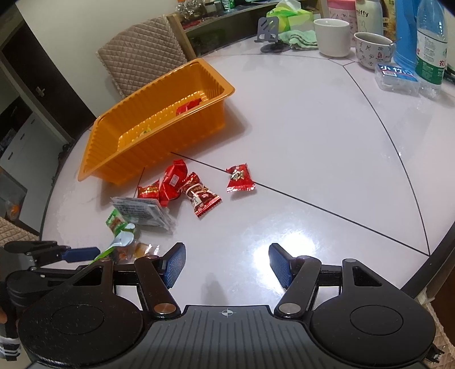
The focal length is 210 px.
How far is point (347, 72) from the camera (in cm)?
32.2
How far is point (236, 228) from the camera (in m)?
0.23
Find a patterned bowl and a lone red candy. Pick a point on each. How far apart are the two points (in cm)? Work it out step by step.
Patterned bowl: at (372, 48), depth ≈ 25.7 cm
Lone red candy: at (240, 178), depth ≈ 24.2 cm
Difference in the image plane ≈ 37.0 cm
Depth difference = 25.7 - 24.2 = 1.5 cm
Distance = √(difference in the image plane² + depth difference²) = √(37.0² + 1.5²) = 37.0 cm
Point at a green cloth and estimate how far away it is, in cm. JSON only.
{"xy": [301, 38], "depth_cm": 40.0}
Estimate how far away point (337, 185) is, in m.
0.22
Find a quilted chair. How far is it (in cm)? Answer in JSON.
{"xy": [142, 62], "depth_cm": 94.7}
